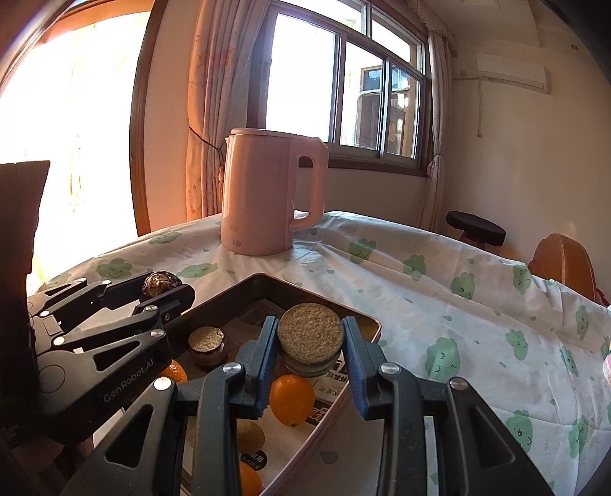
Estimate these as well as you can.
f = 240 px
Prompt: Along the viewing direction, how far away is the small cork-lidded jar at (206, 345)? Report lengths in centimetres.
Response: The camera is 17.6 centimetres from the small cork-lidded jar at (206, 345).

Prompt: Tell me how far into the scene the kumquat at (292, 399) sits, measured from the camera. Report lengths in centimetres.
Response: Around 14.3 centimetres.

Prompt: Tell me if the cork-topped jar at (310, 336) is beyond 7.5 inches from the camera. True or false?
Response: false

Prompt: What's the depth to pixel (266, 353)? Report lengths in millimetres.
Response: Maybe 90 millimetres.

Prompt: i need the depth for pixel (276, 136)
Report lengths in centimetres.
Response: That's 32.4 centimetres.

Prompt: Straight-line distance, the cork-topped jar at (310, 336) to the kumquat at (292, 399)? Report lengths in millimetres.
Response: Around 74 millimetres.

